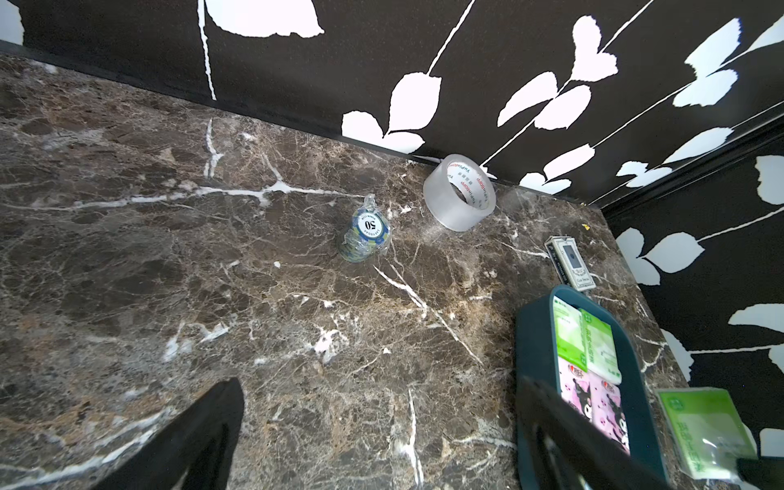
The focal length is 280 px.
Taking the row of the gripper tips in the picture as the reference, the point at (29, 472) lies below it.
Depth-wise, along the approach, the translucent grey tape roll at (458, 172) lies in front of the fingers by 36.2 cm.
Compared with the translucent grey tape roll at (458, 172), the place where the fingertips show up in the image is lower.
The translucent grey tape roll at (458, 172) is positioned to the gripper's right.
